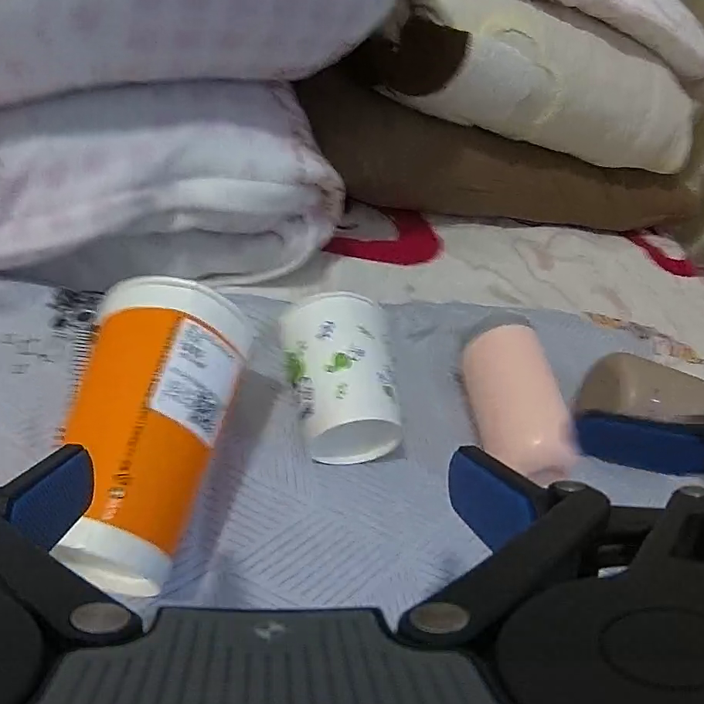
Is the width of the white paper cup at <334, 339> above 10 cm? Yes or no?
no
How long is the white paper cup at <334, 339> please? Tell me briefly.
My estimate is 10.0 cm.
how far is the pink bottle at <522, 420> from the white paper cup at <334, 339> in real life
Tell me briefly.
About 12.8 cm.
